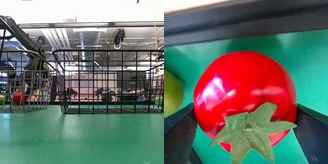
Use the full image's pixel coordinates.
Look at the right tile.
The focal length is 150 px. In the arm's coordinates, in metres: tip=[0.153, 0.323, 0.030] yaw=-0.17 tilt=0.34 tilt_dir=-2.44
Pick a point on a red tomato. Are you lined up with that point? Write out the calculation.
Red tomato: at (243, 97)
Spot straight below the gripper: (245, 109)
Error right in the picture ≈ 0.000 m
Error up in the picture ≈ 0.027 m
Picture right, in the arm's axes = (cos(yaw), sin(yaw)) = (cos(-0.17), sin(-0.17)) = (0.986, -0.169)
Picture up, in the arm's axes = (-sin(yaw), cos(yaw)) = (0.169, 0.986)
Move = error right * picture right + error up * picture up = 0.000 * (0.986, -0.169) + 0.027 * (0.169, 0.986) = (0.005, 0.027) m
Goal = tip + move = (0.153, 0.323) + (0.005, 0.027) = (0.158, 0.350) m
Distance to move = sqrt(0.005^2 + 0.027^2) = 0.027 m
Lined up (within 0.02 m)? 0.027 >= 0.02, so no
